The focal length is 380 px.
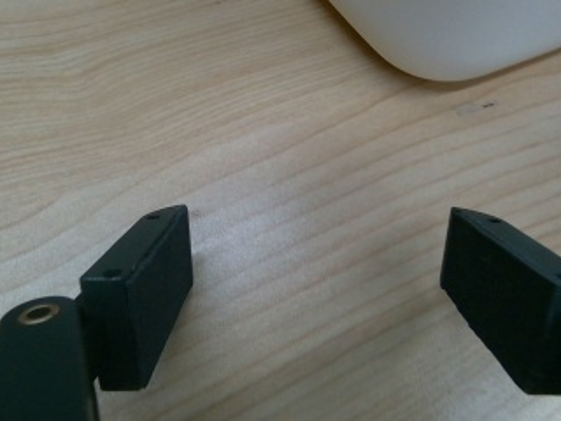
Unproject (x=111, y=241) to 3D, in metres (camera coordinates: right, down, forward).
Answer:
(-0.049, 0.009, 0.110)

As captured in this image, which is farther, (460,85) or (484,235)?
(460,85)

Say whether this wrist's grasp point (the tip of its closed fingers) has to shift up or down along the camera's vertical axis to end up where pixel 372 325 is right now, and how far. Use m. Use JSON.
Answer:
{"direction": "down", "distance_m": 0.025}

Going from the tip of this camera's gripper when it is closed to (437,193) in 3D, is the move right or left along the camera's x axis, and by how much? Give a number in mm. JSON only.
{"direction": "right", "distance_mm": 43}

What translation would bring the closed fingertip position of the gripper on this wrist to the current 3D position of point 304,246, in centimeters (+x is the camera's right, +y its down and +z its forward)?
(-0.3, 0.3, 0.1)

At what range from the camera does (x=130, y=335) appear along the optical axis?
64 mm

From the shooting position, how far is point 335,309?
107mm

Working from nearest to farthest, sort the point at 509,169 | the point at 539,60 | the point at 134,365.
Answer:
the point at 134,365
the point at 509,169
the point at 539,60

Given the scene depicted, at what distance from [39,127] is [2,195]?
26 millimetres

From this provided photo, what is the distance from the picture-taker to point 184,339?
3.96 inches

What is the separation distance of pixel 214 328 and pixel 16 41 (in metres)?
0.130

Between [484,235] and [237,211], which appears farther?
[237,211]

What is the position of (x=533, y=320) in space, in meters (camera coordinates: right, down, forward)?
(0.045, 0.019, 0.067)

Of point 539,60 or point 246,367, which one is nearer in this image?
point 246,367

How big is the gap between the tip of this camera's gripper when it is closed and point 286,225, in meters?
0.009

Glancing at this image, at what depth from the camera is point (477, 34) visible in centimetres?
12.5

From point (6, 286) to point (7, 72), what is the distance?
0.079 m

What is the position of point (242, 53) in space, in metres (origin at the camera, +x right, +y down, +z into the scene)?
(-0.015, -0.061, 0.148)

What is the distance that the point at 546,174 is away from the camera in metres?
0.134

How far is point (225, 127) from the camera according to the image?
0.132 meters

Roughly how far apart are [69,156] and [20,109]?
27 millimetres

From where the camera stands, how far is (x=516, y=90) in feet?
0.499

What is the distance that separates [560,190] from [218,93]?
4.94 inches

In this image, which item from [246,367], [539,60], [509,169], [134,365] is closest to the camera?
[134,365]

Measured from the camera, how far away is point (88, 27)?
146mm

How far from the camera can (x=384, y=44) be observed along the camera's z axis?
5.48 inches

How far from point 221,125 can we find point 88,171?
4.5cm
